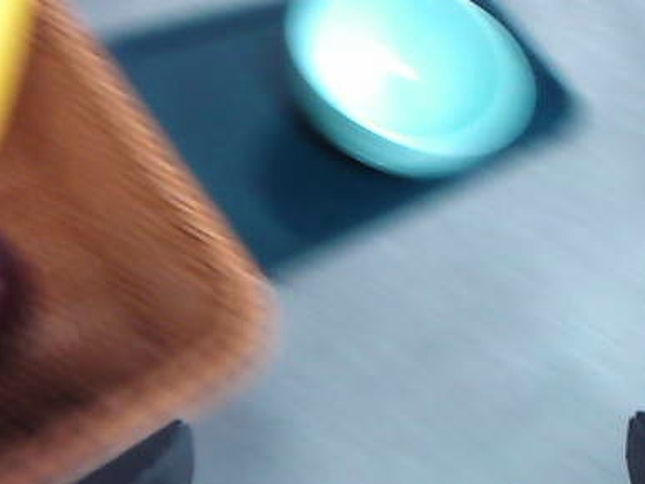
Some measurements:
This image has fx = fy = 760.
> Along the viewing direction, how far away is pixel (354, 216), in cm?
40.6
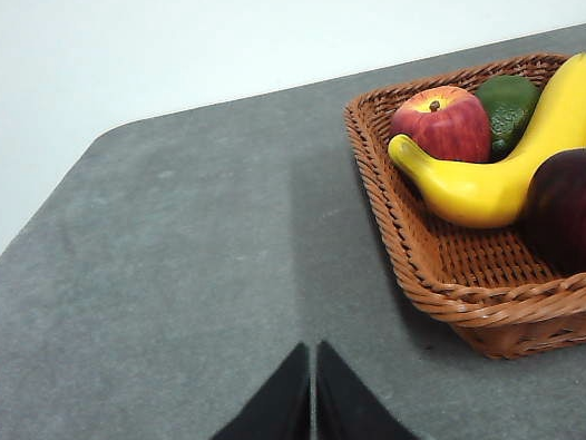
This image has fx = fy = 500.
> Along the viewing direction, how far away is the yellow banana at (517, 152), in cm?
31.7
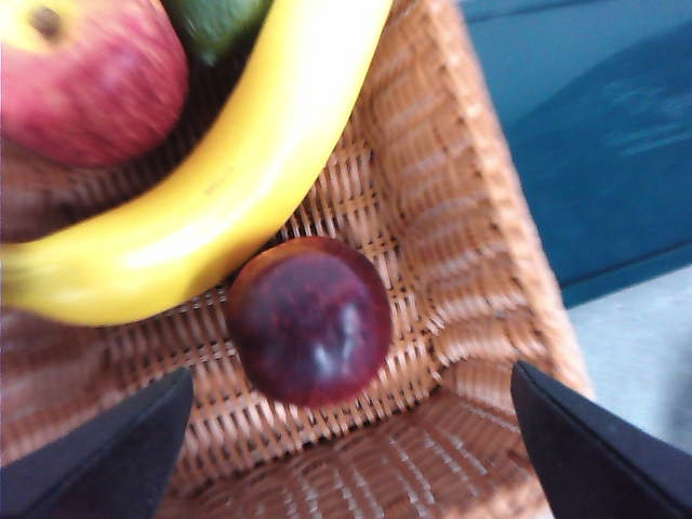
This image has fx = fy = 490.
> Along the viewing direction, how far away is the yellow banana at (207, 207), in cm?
16.8
